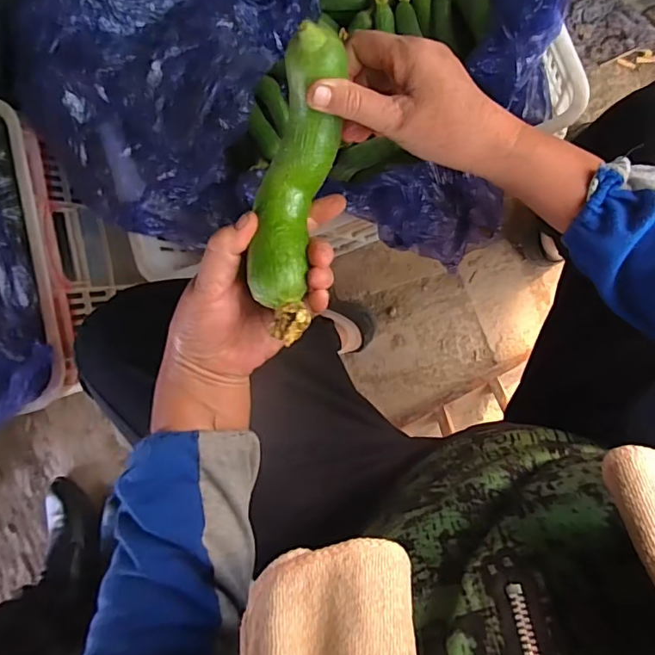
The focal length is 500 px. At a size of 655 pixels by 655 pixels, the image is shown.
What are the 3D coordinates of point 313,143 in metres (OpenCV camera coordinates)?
(-0.008, -0.128, 0.330)

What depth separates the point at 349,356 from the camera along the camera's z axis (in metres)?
0.958

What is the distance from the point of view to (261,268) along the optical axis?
344mm

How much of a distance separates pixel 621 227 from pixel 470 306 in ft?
2.040

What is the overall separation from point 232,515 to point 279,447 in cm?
10.3

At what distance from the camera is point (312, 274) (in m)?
0.337

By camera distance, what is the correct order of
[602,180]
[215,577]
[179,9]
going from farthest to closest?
1. [179,9]
2. [215,577]
3. [602,180]

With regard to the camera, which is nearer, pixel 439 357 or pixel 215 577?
pixel 215 577

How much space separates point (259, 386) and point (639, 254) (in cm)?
33.9

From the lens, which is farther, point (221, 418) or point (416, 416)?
point (416, 416)

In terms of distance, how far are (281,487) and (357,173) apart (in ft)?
1.459

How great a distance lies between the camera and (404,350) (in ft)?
3.044

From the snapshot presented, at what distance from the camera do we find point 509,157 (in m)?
0.282

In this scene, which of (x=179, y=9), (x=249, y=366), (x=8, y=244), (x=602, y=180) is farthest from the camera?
(x=8, y=244)

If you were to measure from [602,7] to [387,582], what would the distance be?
88.8 centimetres

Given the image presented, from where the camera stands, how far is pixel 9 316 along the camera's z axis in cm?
70.5

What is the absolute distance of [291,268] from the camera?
0.335 metres

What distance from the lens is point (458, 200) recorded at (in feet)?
1.855

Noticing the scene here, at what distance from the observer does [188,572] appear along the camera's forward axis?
35.5 centimetres

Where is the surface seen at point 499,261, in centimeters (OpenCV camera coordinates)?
(31.2, -12.1, 84.8)

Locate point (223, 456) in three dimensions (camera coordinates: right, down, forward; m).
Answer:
(-0.067, 0.085, 0.376)

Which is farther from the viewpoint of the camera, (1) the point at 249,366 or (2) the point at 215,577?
(1) the point at 249,366

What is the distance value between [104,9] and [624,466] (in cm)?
74.7
